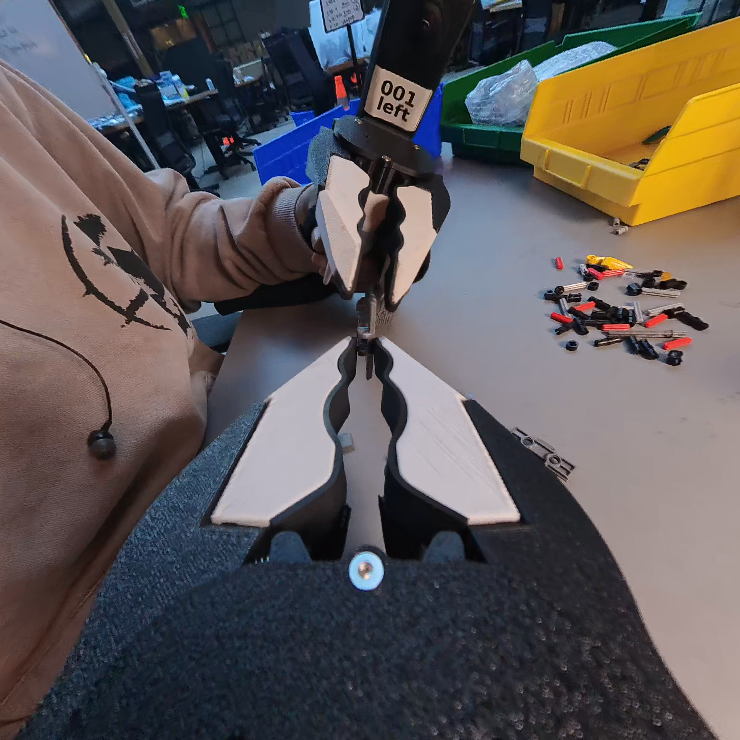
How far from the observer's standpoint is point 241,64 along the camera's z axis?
4.788 m

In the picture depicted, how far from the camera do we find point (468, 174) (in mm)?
502

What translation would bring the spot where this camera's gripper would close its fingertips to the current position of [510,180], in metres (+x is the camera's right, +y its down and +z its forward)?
(0.204, -0.261, 0.298)

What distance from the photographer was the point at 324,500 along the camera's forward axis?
68 mm

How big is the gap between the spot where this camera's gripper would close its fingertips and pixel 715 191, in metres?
0.387

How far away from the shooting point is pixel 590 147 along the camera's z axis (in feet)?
1.385

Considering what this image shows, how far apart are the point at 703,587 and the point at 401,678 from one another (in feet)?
0.565

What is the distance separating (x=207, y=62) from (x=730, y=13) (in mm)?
5884

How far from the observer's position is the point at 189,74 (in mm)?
3820

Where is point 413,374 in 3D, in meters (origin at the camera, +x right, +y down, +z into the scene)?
(0.015, 0.002, 0.107)

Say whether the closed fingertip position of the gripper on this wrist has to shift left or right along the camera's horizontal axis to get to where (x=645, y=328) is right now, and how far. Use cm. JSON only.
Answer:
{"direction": "right", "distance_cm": 20.1}

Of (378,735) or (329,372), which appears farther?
(329,372)

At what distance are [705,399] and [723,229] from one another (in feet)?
0.688

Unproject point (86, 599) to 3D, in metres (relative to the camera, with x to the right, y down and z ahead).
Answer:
(-0.162, 0.131, 0.177)

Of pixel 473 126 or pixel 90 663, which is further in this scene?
pixel 473 126

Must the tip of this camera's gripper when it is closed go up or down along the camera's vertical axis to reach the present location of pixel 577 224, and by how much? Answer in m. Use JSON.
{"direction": "up", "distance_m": 0.142}

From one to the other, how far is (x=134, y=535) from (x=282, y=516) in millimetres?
28

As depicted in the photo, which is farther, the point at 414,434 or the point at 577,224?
the point at 577,224

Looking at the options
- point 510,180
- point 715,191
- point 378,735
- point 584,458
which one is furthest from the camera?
point 510,180

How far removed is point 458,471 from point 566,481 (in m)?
0.135

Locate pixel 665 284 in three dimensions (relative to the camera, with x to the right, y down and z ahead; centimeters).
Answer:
(23.2, -6.7, 24.4)

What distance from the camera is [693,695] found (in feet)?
0.372

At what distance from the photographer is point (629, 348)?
218 millimetres

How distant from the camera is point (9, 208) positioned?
188 millimetres

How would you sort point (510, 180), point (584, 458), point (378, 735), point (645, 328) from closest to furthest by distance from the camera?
point (378, 735), point (584, 458), point (645, 328), point (510, 180)

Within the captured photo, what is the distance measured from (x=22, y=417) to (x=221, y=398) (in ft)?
0.416

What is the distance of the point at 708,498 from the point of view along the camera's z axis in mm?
151
